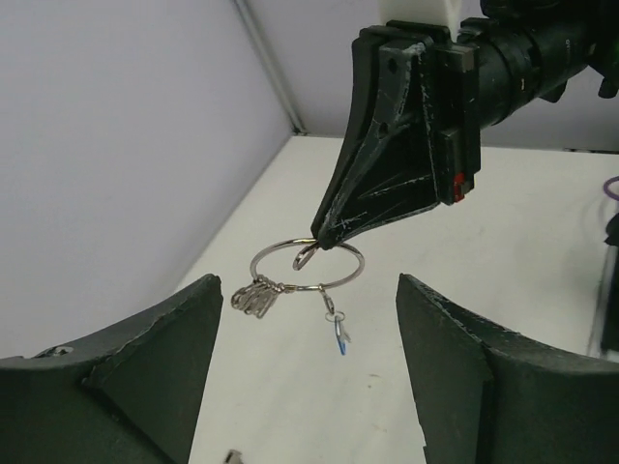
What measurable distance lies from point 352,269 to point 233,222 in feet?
1.094

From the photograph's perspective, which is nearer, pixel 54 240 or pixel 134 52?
pixel 54 240

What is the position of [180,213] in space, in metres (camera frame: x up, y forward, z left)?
(0.049, 0.810, 0.277)

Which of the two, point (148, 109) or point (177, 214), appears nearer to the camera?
point (148, 109)

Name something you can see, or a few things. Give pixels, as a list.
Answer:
- blue key [341, 338]
- keyring [308, 287]

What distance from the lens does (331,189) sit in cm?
23.8

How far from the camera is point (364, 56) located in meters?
0.211

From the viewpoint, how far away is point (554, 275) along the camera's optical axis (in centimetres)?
53.0

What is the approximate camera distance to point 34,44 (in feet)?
1.832

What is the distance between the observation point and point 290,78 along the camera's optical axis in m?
0.932

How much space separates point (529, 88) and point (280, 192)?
2.233 ft

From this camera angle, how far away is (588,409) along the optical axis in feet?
0.166

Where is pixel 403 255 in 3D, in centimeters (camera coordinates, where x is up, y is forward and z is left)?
(-3.4, 64.5, -15.9)

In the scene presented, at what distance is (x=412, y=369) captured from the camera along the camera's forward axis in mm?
126

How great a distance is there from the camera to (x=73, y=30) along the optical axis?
0.595 meters

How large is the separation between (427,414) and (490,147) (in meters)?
0.722

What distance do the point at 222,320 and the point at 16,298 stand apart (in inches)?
12.97

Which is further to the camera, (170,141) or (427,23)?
(170,141)
